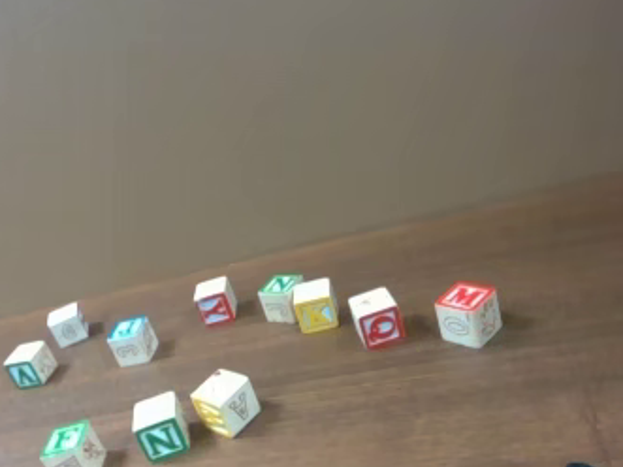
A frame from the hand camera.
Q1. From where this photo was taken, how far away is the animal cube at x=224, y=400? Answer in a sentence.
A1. In camera coordinates, the animal cube at x=224, y=400 has a depth of 15.7 in.

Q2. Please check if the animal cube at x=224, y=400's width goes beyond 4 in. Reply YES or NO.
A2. NO.

